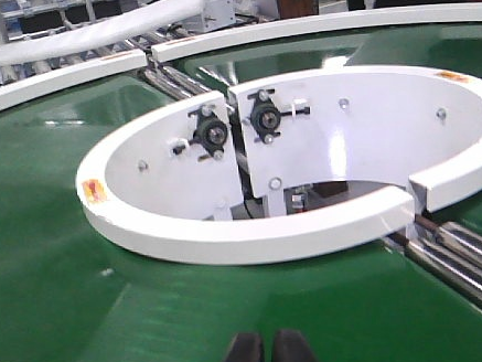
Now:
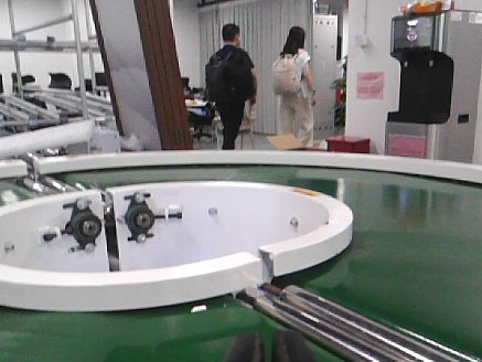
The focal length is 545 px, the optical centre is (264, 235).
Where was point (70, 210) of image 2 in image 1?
[195, 117]
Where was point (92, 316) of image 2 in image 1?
[235, 270]
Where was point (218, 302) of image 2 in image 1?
[367, 247]
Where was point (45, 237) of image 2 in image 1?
[175, 150]
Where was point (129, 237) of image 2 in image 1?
[256, 139]
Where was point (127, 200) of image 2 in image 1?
[251, 99]
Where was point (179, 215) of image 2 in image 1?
[306, 111]
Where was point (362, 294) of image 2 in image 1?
out of view
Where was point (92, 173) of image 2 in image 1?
[210, 56]
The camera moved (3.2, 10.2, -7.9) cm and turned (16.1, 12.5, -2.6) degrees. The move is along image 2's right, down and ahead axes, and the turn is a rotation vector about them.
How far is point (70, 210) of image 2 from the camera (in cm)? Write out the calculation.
Same point in image 1: (195, 117)
Lens distortion: small
Corrected for the turn = (195, 117) rotated by (-16.1, -12.5, 2.6) degrees = (73, 265)
Parallax in y = 265 - 210 = 55 px
Pixels from centre = 265 - 235 = 30 px
Depth = (focal length · move down - pixels from centre · move ahead) / parallax = (545 · 10.2 - 30 · (-7.9)) / 55 = (5559 - (-237)) / 55 = 5796 / 55 = 105.4 cm
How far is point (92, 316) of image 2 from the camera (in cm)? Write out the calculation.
Same point in image 1: (235, 270)
Lens distortion: small
Corrected for the turn = (235, 270) rotated by (-16.1, -12.5, 2.6) degrees = (100, 432)
Parallax in y = 432 - 316 = 116 px
Pixels from centre = 432 - 235 = 197 px
Depth = (focal length · move down - pixels from centre · move ahead) / parallax = (545 · 10.2 - 197 · (-7.9)) / 116 = (5559 - (-1556.3)) / 116 = 7115.3 / 116 = 61.3 cm
